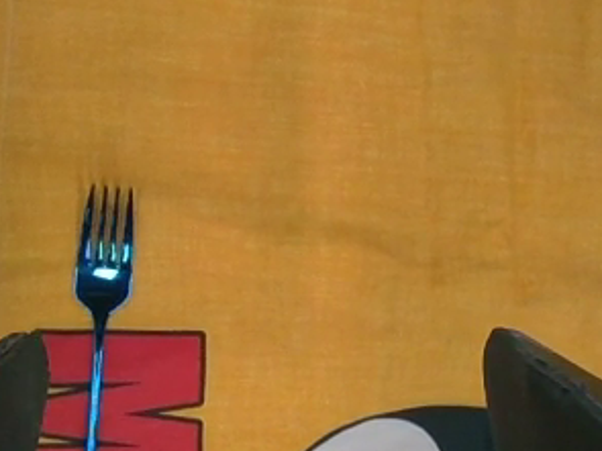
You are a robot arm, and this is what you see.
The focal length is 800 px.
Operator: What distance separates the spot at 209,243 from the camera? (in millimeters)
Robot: about 349 mm
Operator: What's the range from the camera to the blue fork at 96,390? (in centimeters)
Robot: about 34.0 cm
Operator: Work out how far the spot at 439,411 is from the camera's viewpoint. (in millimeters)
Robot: about 382 mm
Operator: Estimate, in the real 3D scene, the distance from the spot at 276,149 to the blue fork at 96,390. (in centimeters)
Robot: about 13.1 cm
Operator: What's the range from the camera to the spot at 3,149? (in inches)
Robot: about 12.8 in
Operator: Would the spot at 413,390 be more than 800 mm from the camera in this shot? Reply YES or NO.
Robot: NO
